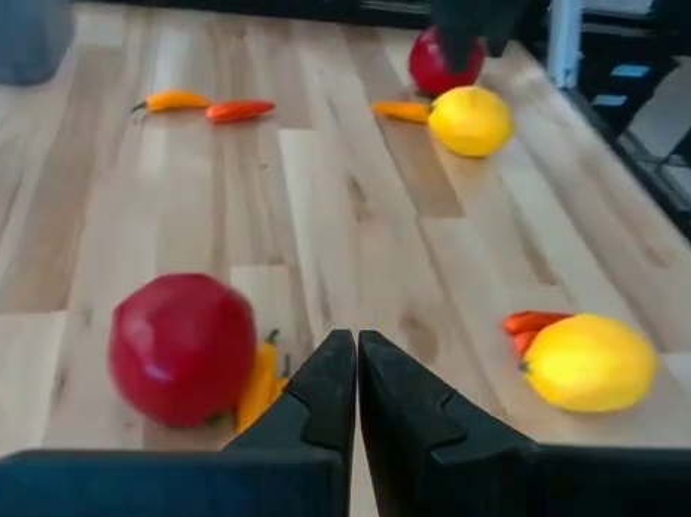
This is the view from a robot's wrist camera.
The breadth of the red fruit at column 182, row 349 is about 6.3 centimeters.
